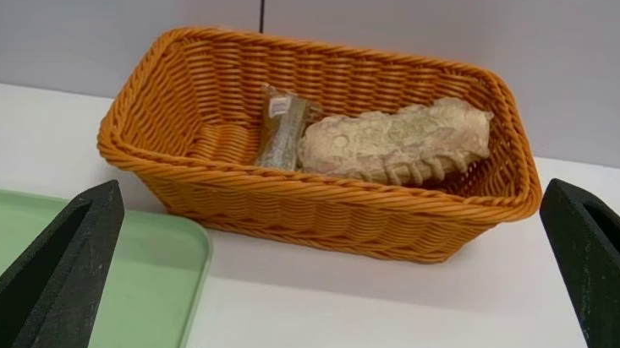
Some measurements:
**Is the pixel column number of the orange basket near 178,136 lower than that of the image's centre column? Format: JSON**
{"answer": "yes"}

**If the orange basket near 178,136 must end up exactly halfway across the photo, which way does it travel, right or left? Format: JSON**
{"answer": "right"}

